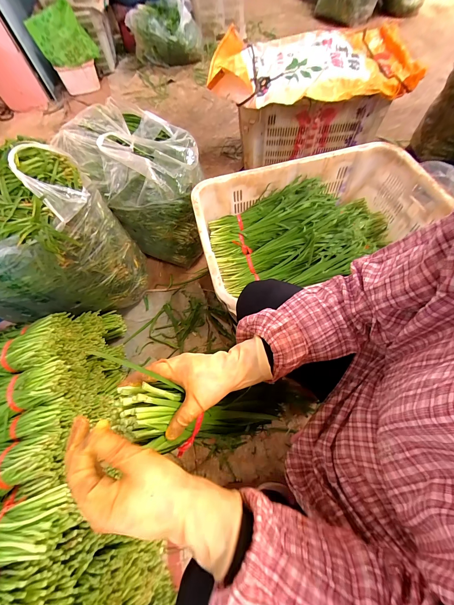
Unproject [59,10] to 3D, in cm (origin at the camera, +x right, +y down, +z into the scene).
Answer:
(-96.0, -167.8, 140.1)

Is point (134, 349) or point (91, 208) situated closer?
point (91, 208)

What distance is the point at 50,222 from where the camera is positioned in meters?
0.559

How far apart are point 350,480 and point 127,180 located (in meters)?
0.907

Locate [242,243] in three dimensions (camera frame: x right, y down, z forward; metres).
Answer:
(0.051, -0.191, 0.784)

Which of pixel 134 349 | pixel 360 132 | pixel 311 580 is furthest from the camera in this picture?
pixel 360 132

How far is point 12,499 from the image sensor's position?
47.8 centimetres

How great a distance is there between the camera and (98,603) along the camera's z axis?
45.1cm

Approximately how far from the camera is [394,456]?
0.835 feet

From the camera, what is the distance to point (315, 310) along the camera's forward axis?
1.182 feet

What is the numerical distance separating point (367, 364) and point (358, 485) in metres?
0.169

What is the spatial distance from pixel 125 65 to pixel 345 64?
5.494 feet

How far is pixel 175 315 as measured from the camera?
0.946 metres

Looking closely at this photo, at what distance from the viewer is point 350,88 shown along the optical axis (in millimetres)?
890

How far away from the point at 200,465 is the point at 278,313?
586 millimetres

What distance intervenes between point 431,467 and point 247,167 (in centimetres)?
125.5

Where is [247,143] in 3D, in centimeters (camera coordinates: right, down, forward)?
(8.9, -70.7, 108.8)

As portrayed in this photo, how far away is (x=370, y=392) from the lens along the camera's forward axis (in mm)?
357

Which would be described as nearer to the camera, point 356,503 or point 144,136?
point 356,503

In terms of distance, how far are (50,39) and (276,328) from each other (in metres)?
2.272

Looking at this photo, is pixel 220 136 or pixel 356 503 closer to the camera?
pixel 356 503

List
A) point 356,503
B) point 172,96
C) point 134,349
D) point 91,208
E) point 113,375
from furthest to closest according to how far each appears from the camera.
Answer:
point 172,96 → point 134,349 → point 113,375 → point 91,208 → point 356,503

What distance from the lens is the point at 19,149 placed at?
0.555 metres
